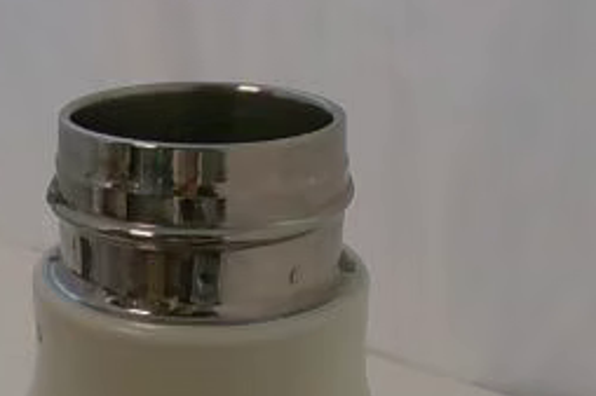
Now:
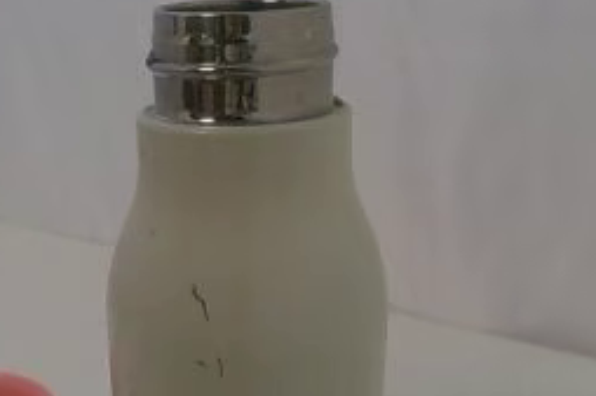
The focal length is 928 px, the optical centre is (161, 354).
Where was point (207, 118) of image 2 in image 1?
[140, 307]
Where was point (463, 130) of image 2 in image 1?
[461, 160]
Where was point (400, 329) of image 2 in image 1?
[378, 377]
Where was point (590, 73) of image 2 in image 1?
out of view
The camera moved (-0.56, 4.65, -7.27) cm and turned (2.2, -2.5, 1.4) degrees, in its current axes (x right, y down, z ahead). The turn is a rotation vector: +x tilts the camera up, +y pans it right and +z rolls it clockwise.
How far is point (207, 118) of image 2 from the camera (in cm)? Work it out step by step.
Same point in image 1: (140, 307)
Lens distortion: small
With the camera's turn undone = (140, 307) rotated by (-2.2, 2.5, -1.4) degrees = (180, 343)
Disparity in y = 343 - 118 = 225 px
Pixels from centre = 343 - 354 = -11 px
Depth = (focal length · move down - pixels from centre · move ahead) / disparity = (928 · 4.65 - (-11) · (-7.27)) / 225 = (4315.2 - 79.97) / 225 = 4235.23 / 225 = 18.8 cm
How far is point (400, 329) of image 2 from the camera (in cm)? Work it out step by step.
Same point in image 1: (378, 377)
Lens distortion: small
With the camera's turn undone = (378, 377) rotated by (-2.2, 2.5, -1.4) degrees = (423, 407)
Disparity in y = 407 - 329 = 78 px
Pixels from centre = 407 - 354 = 53 px
Depth = (focal length · move down - pixels from centre · move ahead) / disparity = (928 · 4.65 - 53 · (-7.27)) / 78 = (4315.2 - (-385.31)) / 78 = 4700.51 / 78 = 60.3 cm
